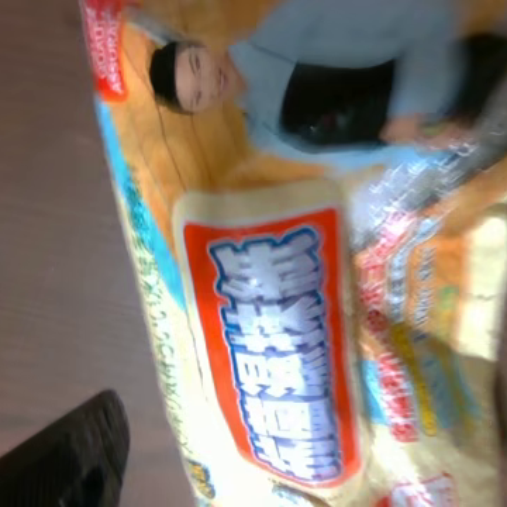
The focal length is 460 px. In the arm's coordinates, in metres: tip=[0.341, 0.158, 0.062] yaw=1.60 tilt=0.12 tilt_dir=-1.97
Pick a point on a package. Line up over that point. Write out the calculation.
Package: at (321, 273)
Where the gripper would land: (332, 336)
Offset right in the picture ≈ -0.002 m
Offset up in the picture ≈ 0.018 m
Picture right, in the arm's axes = (cos(yaw), sin(yaw)) = (cos(1.60), sin(1.60)) = (-0.029, 1.000)
Picture up, in the arm's axes = (-sin(yaw), cos(yaw)) = (-1.000, -0.029)
Move = offset right × picture right + offset up × picture up = -0.002 × (-0.029, 1.000) + 0.018 × (-1.000, -0.029) = (-0.018, -0.003) m
New position = tip + move = (0.341, 0.158) + (-0.018, -0.003) = (0.323, 0.155) m
Length of the move = √((-0.018)² + (-0.003)²) = 0.018 m
Lined up already (within 0.02 m)? 0.018 < 0.02, so yes
